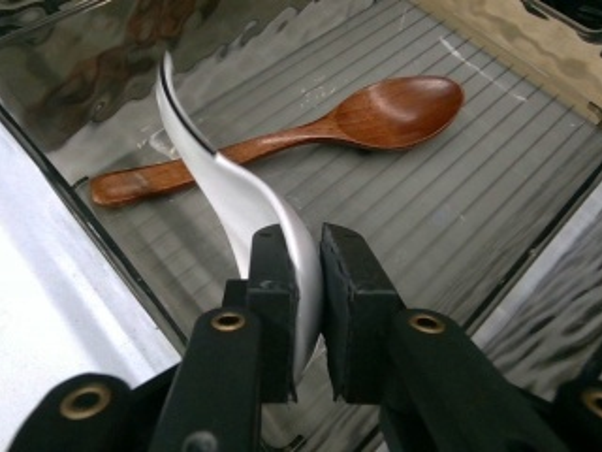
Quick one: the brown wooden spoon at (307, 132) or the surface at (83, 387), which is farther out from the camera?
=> The brown wooden spoon at (307, 132).
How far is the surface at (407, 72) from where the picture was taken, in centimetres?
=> 24.3 cm.
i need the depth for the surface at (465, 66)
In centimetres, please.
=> 25.1 cm.
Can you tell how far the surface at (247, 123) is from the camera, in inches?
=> 8.4 in.
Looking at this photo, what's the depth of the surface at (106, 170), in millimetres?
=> 189 mm.
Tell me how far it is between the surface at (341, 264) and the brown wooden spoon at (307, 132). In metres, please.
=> 0.124 m.
